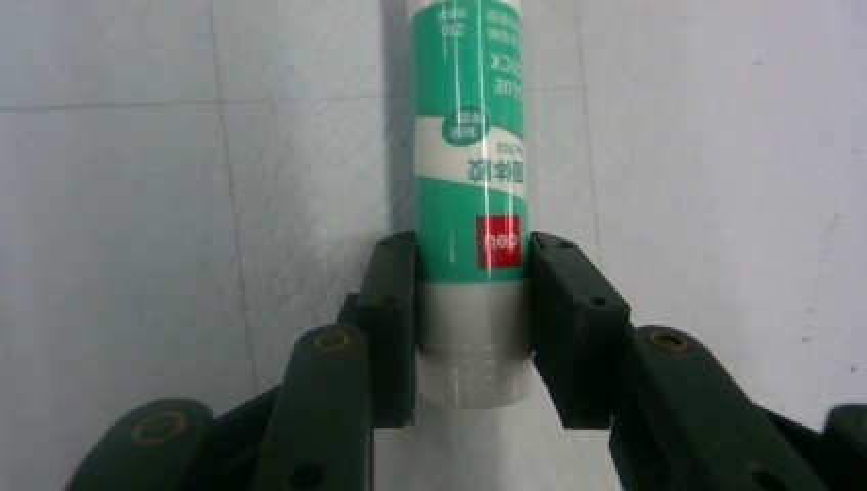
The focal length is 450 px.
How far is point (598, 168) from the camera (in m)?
0.12
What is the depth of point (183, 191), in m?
0.10
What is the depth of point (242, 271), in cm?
10.2
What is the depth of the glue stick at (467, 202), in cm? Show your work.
Actual size ~ 2.0 cm
Opposite edges: (415, 204), (523, 201)
Apparent size = sqrt((523 - 415)**2 + (204 - 201)**2) = 108 px
Depth = focal length * actual size / apparent size = 450 * 2.0 / 108 = 8.3 cm
